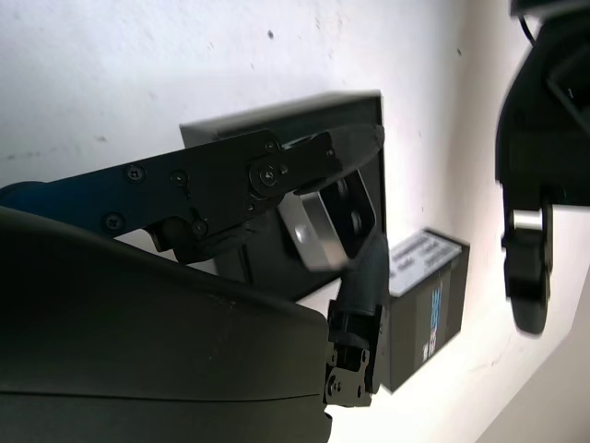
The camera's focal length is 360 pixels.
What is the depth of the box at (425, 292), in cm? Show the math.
Physical size ~ 9.5 cm
Edge pixels: (419, 368), (431, 231)
Size in pixels = sqrt((431 - 419)**2 + (368 - 231)**2) = 138 px
Depth = focal length * physical size / size in pixels = 360 * 9.5 / 138 = 24.8 cm
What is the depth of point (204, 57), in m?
0.15
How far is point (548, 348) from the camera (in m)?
0.53
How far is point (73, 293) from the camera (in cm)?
5.0
